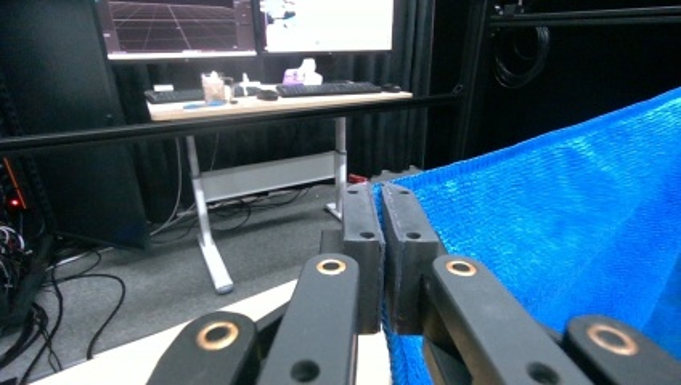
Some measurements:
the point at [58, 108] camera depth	132 cm
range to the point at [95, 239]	155 cm
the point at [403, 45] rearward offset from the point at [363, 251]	231 cm
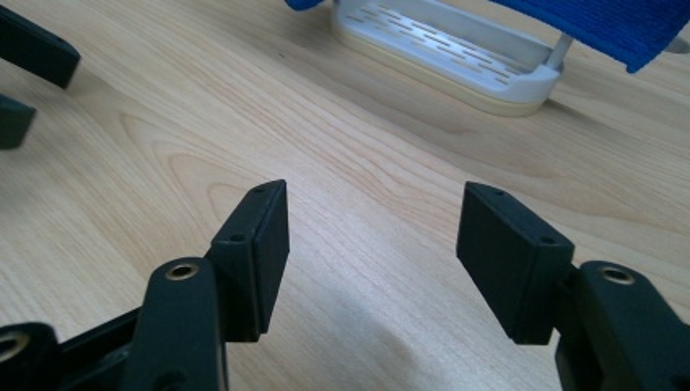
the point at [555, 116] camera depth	23 cm
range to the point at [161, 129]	19 cm
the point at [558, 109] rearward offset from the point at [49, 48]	6 cm
